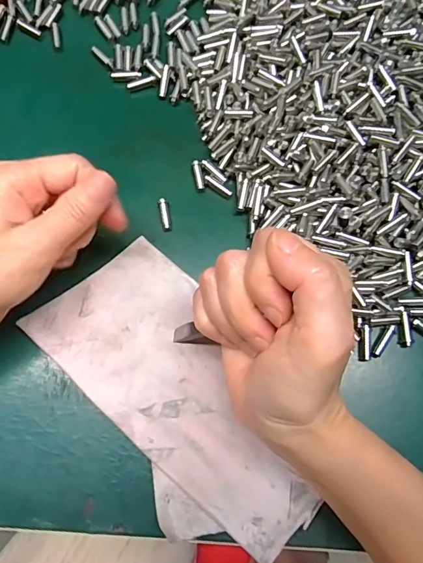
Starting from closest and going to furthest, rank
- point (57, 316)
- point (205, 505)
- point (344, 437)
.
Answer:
point (344, 437), point (205, 505), point (57, 316)

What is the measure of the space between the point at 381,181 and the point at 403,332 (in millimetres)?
97

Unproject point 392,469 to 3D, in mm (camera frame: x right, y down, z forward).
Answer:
(78, 82, 190)

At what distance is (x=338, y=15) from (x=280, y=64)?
64 mm

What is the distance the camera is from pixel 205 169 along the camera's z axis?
0.289 metres

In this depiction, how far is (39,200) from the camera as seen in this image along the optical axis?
0.717 ft

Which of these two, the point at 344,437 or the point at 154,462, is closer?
the point at 344,437

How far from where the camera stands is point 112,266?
271 millimetres

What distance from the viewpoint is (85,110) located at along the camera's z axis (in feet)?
1.017

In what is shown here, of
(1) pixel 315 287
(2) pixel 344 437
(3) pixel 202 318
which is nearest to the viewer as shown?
(1) pixel 315 287

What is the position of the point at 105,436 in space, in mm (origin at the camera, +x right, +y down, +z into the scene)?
(-60, 87, 246)

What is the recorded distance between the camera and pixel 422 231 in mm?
274

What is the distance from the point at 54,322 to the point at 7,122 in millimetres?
149

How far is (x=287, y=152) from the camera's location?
284 mm

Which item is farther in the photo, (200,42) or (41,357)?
(200,42)

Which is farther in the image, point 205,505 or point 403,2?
point 403,2

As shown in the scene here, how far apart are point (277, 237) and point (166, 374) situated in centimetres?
12.1

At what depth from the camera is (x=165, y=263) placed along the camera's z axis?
272 mm

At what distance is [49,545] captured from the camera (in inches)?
15.12

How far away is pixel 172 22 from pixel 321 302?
0.265m

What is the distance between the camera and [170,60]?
31.3cm

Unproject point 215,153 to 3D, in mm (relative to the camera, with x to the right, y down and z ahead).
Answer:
(3, -85, 293)
